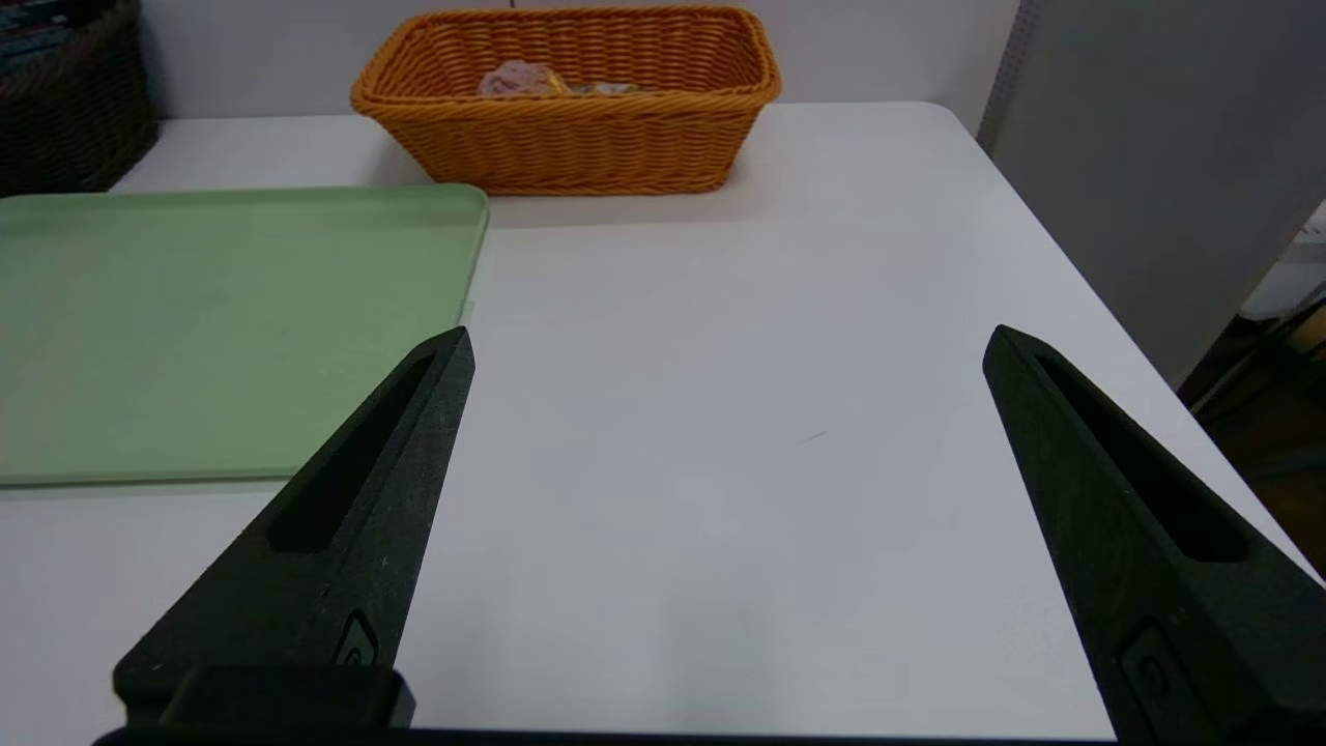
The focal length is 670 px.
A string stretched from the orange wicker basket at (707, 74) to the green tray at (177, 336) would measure 442 mm.
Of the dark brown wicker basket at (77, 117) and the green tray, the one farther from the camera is the dark brown wicker basket.
